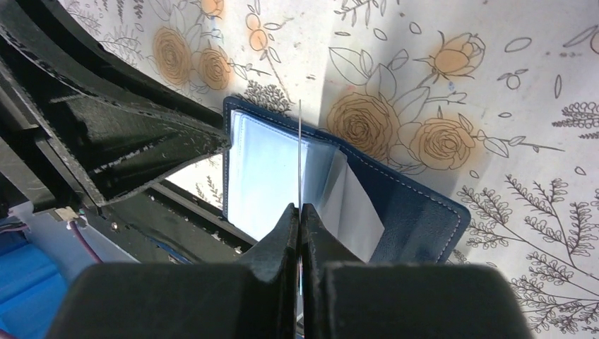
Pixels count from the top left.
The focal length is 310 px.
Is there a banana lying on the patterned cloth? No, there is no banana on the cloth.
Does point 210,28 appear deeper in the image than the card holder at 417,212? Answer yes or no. yes
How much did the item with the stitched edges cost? The photo can't show what it cost.
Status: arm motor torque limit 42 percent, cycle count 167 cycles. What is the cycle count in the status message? 167 cycles
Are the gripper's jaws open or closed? The jaws at the bottom of the photo look closed, with their tips together or nearly so.
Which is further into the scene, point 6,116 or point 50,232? Point 50,232 is the more distant one.
